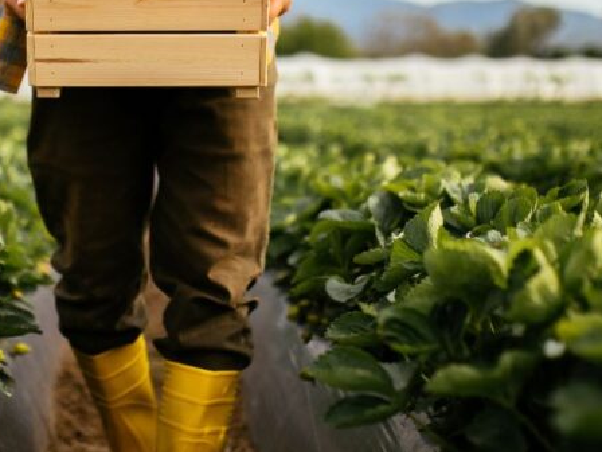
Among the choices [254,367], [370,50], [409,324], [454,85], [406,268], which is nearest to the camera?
[409,324]

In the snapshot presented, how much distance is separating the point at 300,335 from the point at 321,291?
0.18 metres

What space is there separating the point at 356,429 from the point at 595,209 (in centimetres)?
77

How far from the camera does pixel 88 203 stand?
2405 millimetres

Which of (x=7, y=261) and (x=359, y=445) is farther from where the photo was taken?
(x=7, y=261)

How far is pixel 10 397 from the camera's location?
8.97 feet

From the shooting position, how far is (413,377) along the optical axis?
1742mm

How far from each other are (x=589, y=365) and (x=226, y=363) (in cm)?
111

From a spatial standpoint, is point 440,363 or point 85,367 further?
point 85,367

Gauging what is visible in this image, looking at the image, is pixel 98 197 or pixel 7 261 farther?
pixel 7 261

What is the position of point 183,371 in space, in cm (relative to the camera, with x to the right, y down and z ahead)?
(-29, 37, 238)

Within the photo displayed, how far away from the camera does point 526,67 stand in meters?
53.7

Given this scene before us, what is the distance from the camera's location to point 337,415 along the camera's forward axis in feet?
5.62

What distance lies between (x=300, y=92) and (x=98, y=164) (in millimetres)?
43408

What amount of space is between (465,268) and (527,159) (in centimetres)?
386

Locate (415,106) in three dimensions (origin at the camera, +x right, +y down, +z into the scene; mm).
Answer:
(2895, -3051, 25574)

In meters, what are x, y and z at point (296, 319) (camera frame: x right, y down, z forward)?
(-0.02, 0.35, 3.57)

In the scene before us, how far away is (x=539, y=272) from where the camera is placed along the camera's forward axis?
164 centimetres

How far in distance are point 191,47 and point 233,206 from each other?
0.44 metres

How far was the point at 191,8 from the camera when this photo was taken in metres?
2.10

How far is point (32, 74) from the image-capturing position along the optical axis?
206 centimetres

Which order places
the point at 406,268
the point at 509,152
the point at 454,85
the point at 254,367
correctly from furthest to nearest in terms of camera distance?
the point at 454,85
the point at 509,152
the point at 254,367
the point at 406,268

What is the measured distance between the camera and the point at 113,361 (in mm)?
2655
